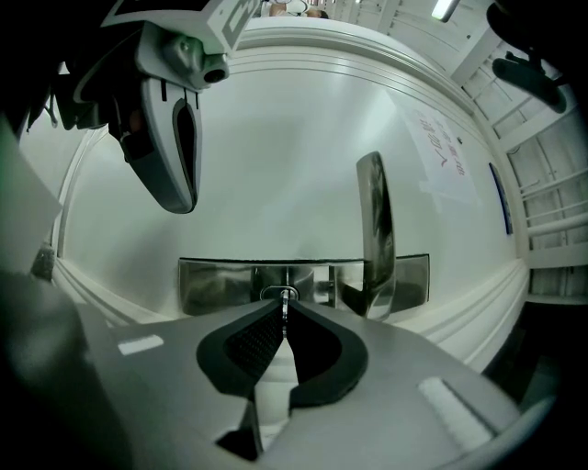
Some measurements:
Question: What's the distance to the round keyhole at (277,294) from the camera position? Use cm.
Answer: 13.6 centimeters

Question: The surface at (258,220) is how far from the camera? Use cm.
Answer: 15.9 centimeters

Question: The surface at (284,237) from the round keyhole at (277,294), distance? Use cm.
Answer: 6.3 centimeters

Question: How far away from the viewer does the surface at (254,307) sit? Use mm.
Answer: 90 millimeters

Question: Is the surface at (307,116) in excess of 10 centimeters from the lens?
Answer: yes

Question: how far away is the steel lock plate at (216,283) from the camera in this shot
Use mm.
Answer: 138 millimeters

